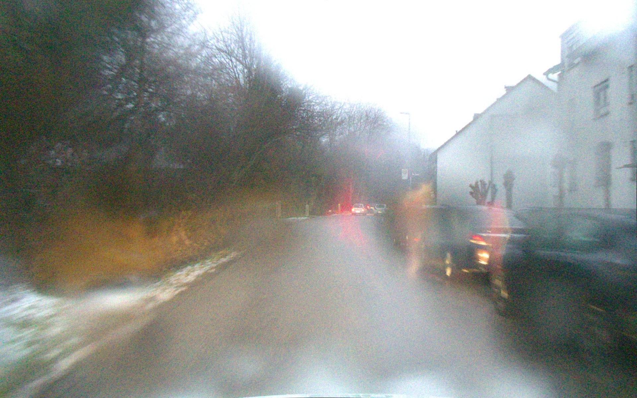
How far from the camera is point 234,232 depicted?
28.5 metres

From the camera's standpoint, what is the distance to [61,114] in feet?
34.6

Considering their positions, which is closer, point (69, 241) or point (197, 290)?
point (197, 290)

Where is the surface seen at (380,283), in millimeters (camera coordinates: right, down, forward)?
(1042, 1543, 9894)

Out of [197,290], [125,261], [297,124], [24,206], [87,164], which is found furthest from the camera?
[297,124]

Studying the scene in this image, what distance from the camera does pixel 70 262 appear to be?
31.7 ft

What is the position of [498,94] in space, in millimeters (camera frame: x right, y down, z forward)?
(13258, -7336, 40549)

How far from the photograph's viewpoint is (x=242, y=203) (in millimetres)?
30778

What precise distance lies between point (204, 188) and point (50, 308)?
1427cm

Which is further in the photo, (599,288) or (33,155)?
(33,155)

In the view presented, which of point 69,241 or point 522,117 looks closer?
point 69,241

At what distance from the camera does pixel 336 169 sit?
73.4 metres

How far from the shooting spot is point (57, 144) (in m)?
8.86

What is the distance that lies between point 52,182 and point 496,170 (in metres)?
35.2

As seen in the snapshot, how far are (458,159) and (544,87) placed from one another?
26.4 feet

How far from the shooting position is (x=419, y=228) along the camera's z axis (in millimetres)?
16171

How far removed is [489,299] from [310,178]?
162ft

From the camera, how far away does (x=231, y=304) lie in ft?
25.2

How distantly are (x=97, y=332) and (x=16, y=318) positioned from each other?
31.4 inches

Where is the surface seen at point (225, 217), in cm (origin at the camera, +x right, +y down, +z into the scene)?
(-507, 108, 2749)

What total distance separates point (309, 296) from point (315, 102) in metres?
16.2

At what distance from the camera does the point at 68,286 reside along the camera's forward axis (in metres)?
9.16

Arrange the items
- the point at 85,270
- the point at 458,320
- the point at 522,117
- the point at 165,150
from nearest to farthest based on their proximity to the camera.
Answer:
the point at 458,320 → the point at 85,270 → the point at 165,150 → the point at 522,117
